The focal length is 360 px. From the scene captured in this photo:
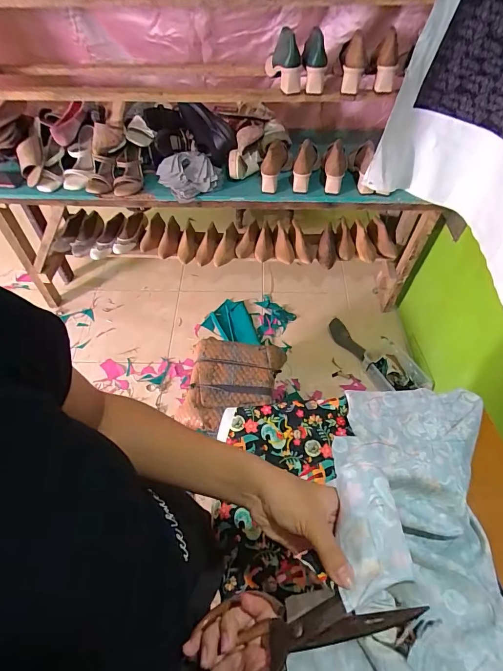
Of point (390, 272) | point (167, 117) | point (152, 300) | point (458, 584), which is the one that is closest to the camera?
point (458, 584)

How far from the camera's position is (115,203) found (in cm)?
120.2

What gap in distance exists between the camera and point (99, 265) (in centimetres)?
190.3

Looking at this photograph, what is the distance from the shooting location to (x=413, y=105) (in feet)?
3.272

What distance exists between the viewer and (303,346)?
1.572 m

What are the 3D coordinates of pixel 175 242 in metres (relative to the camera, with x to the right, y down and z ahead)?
(-0.339, -0.415, 1.604)

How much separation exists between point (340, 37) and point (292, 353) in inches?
44.83

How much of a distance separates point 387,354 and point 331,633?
1.345 meters

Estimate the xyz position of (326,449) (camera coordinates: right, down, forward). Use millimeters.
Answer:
(125, 188, 594)

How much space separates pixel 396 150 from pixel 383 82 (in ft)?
0.621

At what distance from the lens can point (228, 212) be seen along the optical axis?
196.4cm

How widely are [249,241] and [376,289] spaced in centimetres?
68.5

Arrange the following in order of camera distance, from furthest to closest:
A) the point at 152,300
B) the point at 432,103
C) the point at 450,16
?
the point at 152,300, the point at 432,103, the point at 450,16

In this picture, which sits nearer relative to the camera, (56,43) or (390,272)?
(56,43)

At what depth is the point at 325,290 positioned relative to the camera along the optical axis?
5.745 ft

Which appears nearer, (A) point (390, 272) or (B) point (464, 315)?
(B) point (464, 315)

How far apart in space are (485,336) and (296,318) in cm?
73.6

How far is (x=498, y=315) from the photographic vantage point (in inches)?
49.22

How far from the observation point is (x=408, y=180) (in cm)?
119.6

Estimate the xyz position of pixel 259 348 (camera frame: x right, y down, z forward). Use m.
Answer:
(0.028, 0.046, 1.239)

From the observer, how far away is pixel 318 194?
1167mm

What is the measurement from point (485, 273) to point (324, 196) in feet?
2.023

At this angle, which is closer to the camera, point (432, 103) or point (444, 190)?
point (432, 103)
